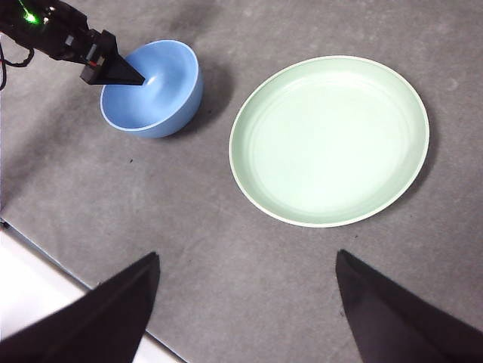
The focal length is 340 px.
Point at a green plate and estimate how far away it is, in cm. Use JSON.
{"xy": [329, 139], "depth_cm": 36.9}
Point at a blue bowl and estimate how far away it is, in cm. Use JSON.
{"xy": [155, 109], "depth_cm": 46.4}
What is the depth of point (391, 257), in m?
0.307
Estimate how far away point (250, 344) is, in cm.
31.3
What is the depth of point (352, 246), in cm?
32.1
